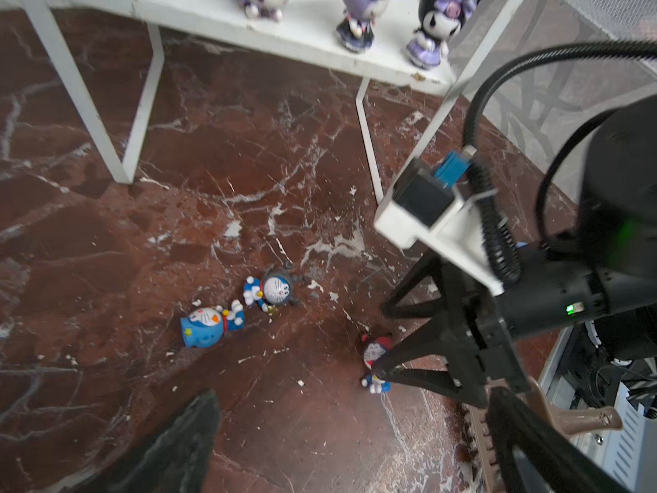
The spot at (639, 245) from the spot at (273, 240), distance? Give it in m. 0.276 metres.
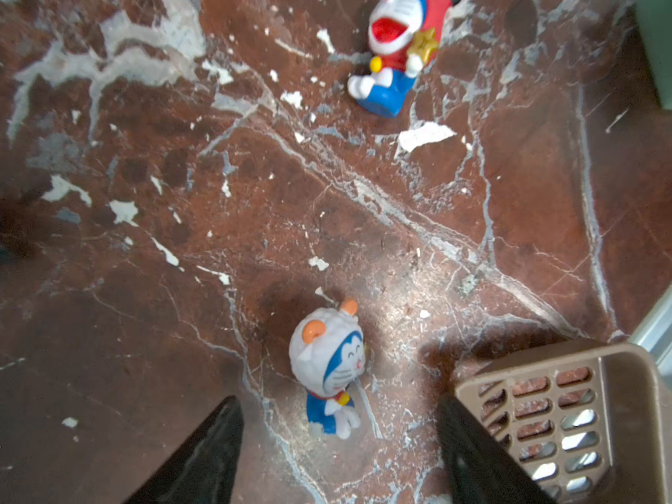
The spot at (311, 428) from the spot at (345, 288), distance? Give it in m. 0.062 metres.
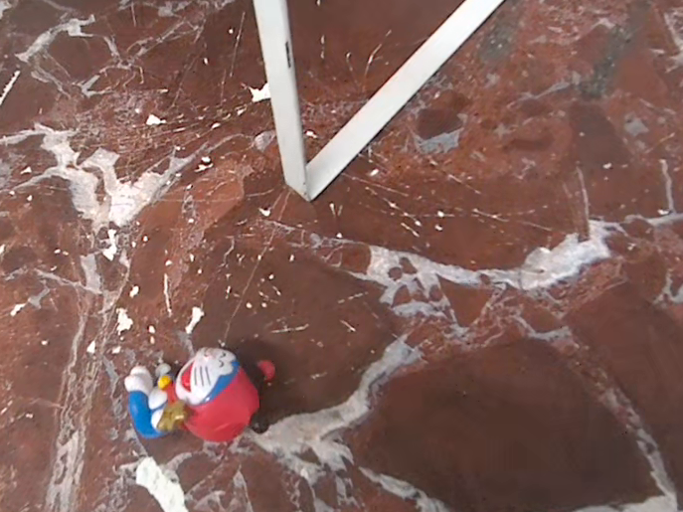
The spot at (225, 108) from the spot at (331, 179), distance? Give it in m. 0.058 metres.
